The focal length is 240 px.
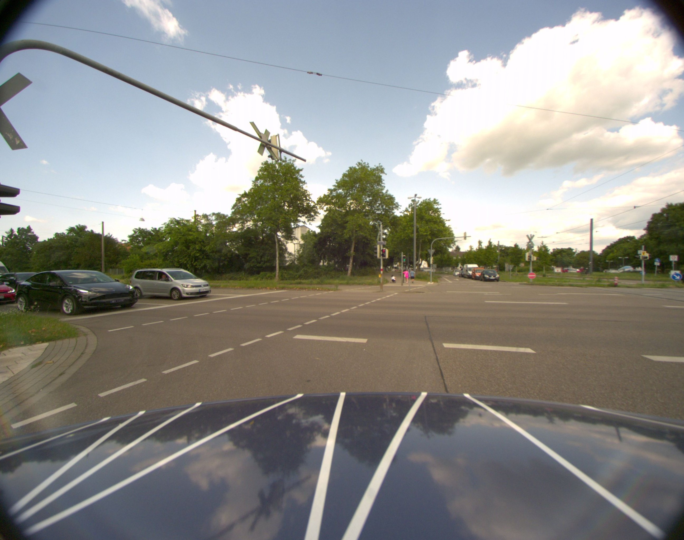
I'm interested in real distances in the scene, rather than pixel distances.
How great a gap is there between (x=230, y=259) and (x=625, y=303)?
126 feet

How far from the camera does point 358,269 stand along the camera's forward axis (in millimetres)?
39137

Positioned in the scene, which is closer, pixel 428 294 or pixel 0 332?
pixel 0 332

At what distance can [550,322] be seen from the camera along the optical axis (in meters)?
6.94

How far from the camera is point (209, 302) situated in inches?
474

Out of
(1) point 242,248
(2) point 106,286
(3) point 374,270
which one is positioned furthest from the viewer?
(3) point 374,270

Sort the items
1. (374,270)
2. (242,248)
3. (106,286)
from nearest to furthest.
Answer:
(106,286) < (242,248) < (374,270)

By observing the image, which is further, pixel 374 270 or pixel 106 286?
pixel 374 270

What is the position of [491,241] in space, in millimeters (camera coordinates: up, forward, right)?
(5544, 42086, 25954)

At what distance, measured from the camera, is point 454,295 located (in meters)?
13.9

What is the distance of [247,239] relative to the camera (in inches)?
1360

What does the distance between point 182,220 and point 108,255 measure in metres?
29.5

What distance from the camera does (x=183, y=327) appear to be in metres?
7.06

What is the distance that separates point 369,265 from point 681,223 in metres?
45.5

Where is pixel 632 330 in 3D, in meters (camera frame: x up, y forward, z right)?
(-1.44, 6.00, 7.21)

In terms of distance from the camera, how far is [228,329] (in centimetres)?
675

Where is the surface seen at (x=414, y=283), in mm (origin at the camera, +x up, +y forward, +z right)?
(-1224, 26503, 7861)

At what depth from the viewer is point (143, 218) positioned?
3119cm

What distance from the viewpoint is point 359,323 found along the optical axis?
7.26m

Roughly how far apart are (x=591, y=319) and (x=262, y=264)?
3058cm

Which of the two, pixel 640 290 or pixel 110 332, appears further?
pixel 640 290

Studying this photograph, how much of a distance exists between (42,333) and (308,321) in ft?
22.1

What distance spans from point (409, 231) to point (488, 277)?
41.6 ft
